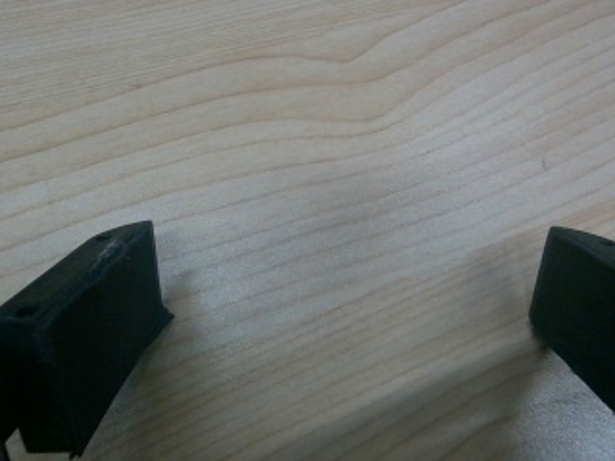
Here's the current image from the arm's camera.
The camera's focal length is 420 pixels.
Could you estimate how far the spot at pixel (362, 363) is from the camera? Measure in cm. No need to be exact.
9cm

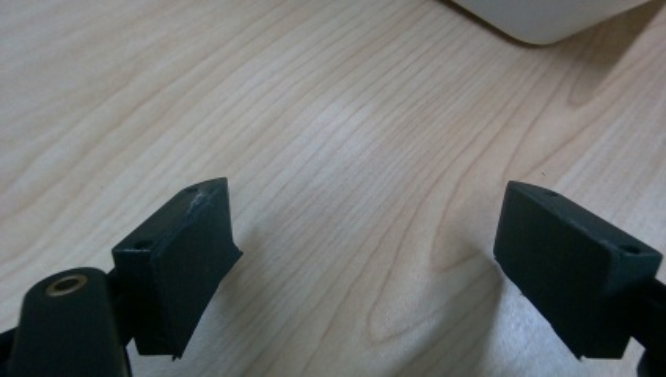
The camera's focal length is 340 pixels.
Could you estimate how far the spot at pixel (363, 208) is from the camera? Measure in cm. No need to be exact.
11cm

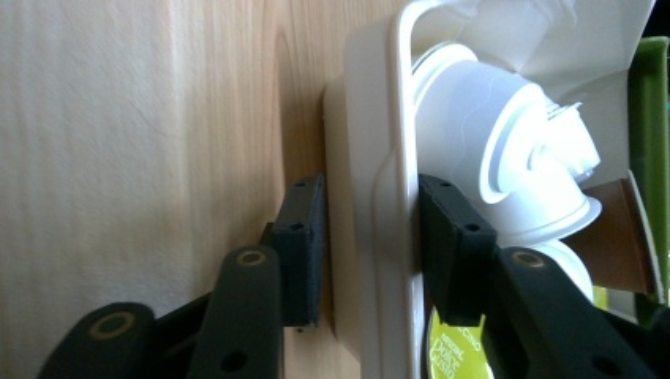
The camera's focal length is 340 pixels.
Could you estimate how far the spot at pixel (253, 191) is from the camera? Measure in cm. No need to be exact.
12cm

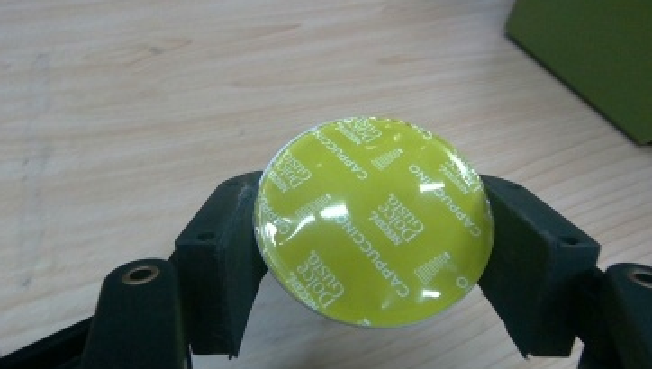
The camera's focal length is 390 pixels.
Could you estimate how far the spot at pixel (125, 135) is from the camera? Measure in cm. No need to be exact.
19cm

